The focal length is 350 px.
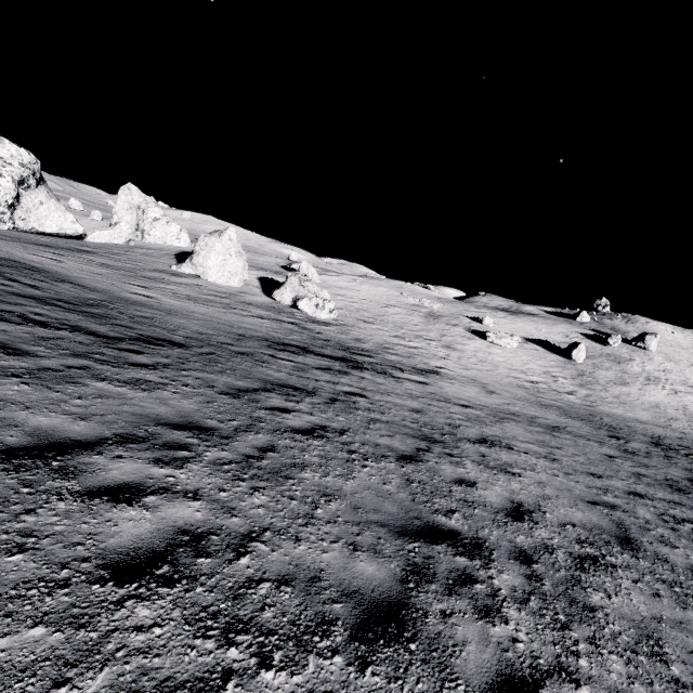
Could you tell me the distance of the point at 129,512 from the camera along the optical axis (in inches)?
138

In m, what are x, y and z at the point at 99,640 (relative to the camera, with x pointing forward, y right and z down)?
(2.33, -1.67, 1.98)

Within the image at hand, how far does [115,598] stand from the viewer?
264 cm

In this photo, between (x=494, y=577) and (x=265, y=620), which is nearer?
(x=265, y=620)

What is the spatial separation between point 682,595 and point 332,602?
5.66 meters

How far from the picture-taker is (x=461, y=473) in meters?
7.26

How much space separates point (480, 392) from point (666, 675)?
16266mm

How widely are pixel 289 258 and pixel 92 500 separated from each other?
52722mm

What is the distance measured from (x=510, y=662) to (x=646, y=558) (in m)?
4.73

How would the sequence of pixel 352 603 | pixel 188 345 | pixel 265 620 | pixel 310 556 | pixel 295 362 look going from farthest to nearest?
pixel 295 362 → pixel 188 345 → pixel 310 556 → pixel 352 603 → pixel 265 620

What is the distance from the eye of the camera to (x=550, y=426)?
15.5 m

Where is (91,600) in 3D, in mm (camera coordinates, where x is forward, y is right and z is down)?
(2566, -1889, 1881)

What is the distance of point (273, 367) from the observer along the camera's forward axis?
1130cm

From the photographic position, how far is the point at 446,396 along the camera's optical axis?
15141 mm

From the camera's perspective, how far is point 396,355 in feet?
74.5

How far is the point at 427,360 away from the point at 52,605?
947 inches

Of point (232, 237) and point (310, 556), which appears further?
point (232, 237)

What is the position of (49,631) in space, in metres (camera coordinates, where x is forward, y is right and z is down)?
(2.29, -1.97, 1.89)

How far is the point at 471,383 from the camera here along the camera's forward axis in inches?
843

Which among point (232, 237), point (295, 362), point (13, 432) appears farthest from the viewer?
point (232, 237)

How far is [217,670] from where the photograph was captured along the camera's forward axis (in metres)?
2.38

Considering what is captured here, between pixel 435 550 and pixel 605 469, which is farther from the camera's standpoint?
pixel 605 469

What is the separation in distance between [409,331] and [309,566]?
30842mm
